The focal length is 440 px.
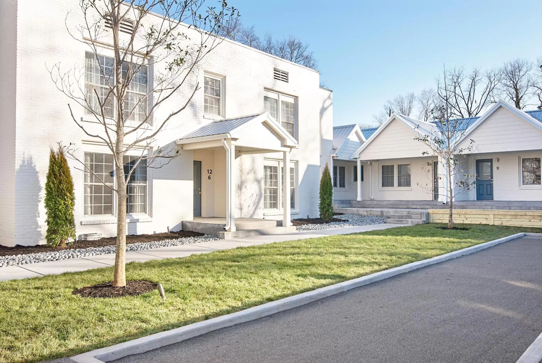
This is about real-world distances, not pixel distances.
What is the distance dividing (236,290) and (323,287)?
1303 millimetres

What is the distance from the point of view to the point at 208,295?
5.98 metres

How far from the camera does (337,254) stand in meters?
9.57

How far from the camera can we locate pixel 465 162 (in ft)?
75.5

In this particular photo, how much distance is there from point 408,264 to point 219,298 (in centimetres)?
423

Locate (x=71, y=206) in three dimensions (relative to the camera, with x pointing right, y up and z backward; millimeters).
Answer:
(-4954, -614, -10930)

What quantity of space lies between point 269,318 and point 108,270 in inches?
144

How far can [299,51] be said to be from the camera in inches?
1734

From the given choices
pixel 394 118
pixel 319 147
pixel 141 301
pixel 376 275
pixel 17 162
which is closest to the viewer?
pixel 141 301

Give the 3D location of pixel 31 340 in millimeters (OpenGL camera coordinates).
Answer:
(-2323, -1540, -4281)

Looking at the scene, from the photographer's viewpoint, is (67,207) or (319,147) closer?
(67,207)

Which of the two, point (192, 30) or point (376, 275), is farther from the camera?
point (192, 30)

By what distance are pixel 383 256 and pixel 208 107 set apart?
8.59 m

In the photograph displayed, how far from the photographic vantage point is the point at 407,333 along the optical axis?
4773mm

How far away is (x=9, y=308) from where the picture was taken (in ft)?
17.3

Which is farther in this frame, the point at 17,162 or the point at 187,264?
the point at 17,162

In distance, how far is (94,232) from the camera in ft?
39.2

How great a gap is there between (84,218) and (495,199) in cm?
1928

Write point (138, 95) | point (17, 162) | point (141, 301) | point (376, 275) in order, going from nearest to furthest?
point (141, 301)
point (376, 275)
point (17, 162)
point (138, 95)

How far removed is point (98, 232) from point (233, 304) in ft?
25.2

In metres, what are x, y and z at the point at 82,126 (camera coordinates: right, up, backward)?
(-4.85, 1.42, -11.34)

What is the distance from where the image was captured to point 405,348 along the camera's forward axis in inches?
171

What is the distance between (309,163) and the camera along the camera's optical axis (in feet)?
63.2
